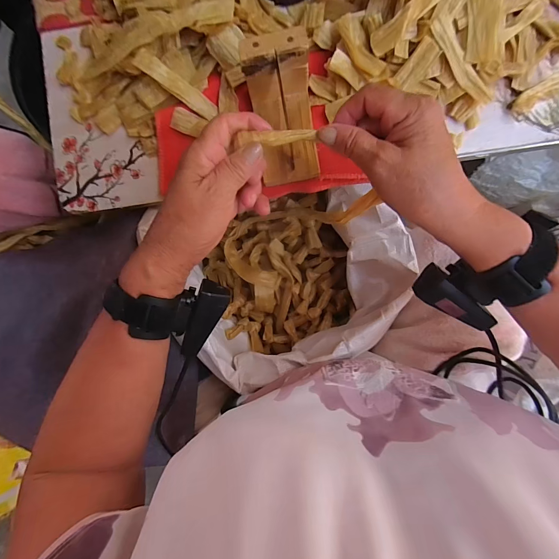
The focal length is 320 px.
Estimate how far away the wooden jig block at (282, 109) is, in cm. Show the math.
Edge pixels: (271, 33), (299, 181)
Real size ≈ 14.5 cm
Apparent size = √((299 − 271)² + (181 − 33)²) = 151 px
Distance = focal length × real size / apparent size = 320 × 14.5 / 151 = 30.7 cm
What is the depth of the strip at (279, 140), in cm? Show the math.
Edge pixels: (233, 140), (316, 134)
Real size ≈ 6.6 cm
Apparent size = √((316 − 233)² + (140 − 134)²) = 83 px
Distance = focal length × real size / apparent size = 320 × 6.6 / 83 = 25.4 cm
